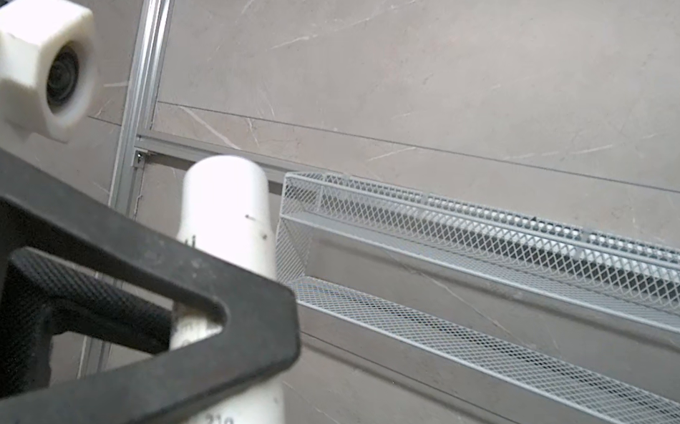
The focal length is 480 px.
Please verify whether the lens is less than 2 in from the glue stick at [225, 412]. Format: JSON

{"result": false}

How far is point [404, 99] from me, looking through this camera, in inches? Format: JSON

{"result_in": 24.9}

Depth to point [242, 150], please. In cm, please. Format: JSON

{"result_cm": 70.7}

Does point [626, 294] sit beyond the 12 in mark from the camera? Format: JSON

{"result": true}

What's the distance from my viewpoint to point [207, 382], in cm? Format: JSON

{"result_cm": 8.1}

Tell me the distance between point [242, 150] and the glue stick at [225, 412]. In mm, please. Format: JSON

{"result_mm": 646}

